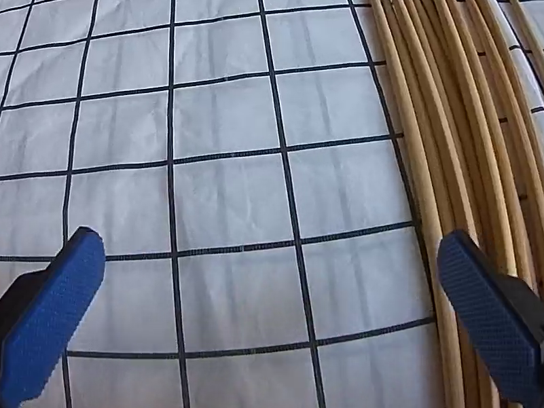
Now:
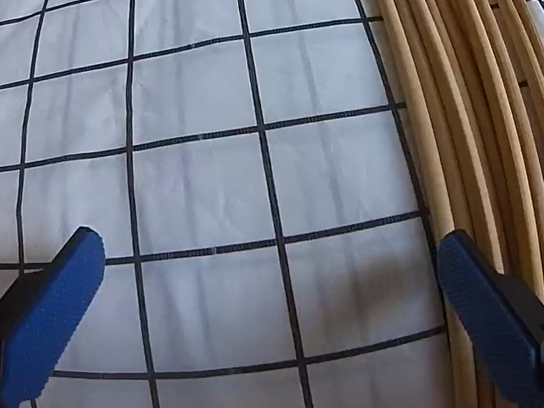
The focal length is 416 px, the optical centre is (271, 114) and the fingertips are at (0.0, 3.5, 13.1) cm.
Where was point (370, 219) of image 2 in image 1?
[372, 226]
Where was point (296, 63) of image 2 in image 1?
[313, 97]
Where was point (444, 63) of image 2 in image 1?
[436, 101]
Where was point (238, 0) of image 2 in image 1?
[265, 42]
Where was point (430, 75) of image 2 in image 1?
[424, 110]
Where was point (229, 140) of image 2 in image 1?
[256, 158]
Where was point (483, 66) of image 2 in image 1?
[469, 105]
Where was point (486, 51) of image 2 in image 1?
[472, 92]
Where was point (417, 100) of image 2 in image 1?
[412, 131]
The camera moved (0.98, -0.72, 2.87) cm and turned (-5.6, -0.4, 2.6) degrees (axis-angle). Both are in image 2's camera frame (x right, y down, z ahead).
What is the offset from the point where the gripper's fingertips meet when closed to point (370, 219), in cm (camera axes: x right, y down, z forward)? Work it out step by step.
Match in image 1: (372, 226)
Lens distortion: small
Corrected for the turn = (372, 226) rotated by (5.6, 0.4, -2.6) degrees = (377, 179)
Disparity in y = 179 - 219 = -40 px
Pixels from centre = 179 - 114 = 65 px
Depth = (focal length · move down - pixels from centre · move ahead) / disparity = (416 · (-0.72) - 65 · 2.87) / (-40) = (-299.52 - 186.55) / (-40) = -486.07 / (-40) = 12.2 cm
Right of the camera ≈ 3.0 cm
Down from the camera ≈ 3.2 cm
Offset = (right, down, depth) - fingertips = (3.0, 3.2, 12.2) - (0.0, 3.5, 13.1) = (3.0, -0.3, -0.9) cm
Between the fingers? maybe
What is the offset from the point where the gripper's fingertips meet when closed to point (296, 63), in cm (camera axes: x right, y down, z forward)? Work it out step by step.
Match in image 1: (313, 97)
Lens distortion: small
Corrected for the turn = (313, 97) rotated by (5.6, 0.4, -2.6) degrees = (315, 54)
Disparity in x = 315 - 296 = 19 px
Pixels from centre = 315 - 271 = 44 px
Depth = (focal length · move right - pixels from centre · move ahead) / disparity = (416 · 0.98 - 44 · 2.87) / 19 = (407.68 - 126.28) / 19 = 281.4 / 19 = 14.8 cm
Right of the camera = (x - centre x) · depth / focal length = (296 - 271) · 14.8 / 416 = 0.9 cm
Down from the camera = (y - centre y) · depth / focal length = (63 - 114) · 14.8 / 416 = -1.8 cm
Offset = (right, down, depth) - fingertips = (0.9, -1.8, 14.8) - (0.0, 3.5, 13.1) = (0.9, -5.3, 1.7) cm
Between the fingers? no
